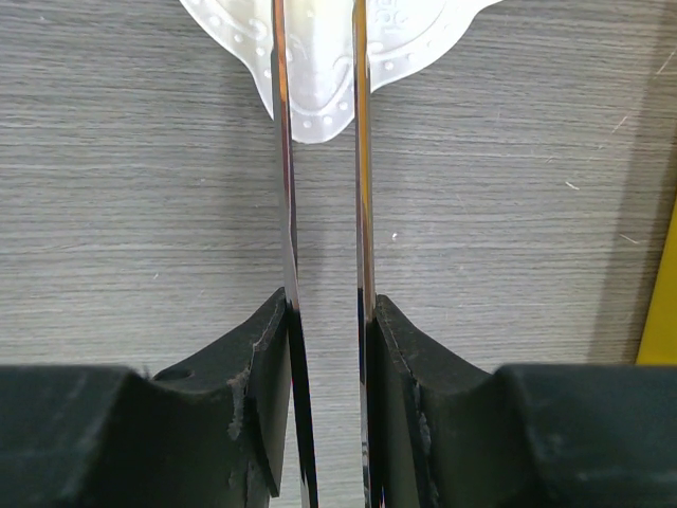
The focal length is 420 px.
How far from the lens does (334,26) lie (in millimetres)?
173

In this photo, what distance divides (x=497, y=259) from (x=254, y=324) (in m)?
0.148

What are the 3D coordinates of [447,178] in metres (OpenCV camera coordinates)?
(0.052, -0.036, 0.201)

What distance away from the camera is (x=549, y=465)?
29 mm

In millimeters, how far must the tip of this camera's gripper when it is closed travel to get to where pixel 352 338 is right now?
66

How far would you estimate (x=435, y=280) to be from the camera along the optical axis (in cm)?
21.0

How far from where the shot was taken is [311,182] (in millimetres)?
192

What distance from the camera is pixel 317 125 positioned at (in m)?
0.186

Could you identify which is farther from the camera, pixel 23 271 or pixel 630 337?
pixel 630 337

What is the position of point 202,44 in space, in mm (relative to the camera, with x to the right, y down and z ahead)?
(-58, -88, 174)

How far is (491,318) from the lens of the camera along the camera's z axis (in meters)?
0.219

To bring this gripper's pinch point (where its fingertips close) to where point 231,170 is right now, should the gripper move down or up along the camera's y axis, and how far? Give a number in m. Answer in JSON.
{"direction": "up", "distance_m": 0.055}

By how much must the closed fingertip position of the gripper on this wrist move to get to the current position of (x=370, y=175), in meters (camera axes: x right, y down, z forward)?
(0.017, -0.055, 0.045)

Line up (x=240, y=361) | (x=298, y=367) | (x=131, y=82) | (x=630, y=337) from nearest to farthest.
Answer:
(x=240, y=361) < (x=298, y=367) < (x=131, y=82) < (x=630, y=337)

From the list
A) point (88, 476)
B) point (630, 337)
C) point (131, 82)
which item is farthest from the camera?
point (630, 337)

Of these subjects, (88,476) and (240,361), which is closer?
(88,476)

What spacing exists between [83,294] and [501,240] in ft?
0.666

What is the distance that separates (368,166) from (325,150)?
0.021m

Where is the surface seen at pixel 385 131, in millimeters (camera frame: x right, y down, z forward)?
(21, -56, 192)

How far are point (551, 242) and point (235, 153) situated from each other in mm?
165

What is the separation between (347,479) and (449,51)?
0.740 ft

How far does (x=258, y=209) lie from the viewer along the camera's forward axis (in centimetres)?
19.1

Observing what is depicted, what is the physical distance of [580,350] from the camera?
0.231 m

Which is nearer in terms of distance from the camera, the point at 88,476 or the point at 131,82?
the point at 88,476

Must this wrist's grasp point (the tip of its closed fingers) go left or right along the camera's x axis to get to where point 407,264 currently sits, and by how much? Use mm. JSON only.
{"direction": "right", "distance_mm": 36}

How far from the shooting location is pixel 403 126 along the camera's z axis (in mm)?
193

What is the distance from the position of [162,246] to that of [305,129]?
84 mm
